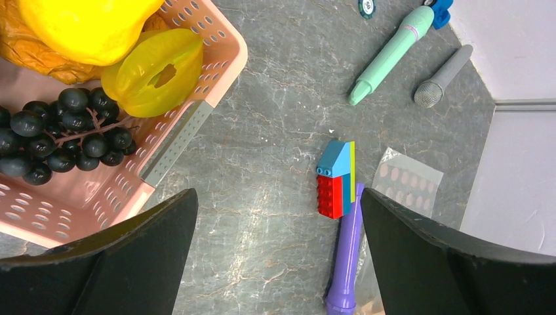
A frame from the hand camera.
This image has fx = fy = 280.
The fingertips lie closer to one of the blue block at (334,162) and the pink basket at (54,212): the pink basket.
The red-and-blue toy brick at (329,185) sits 273 millimetres from the gripper's fingertips.
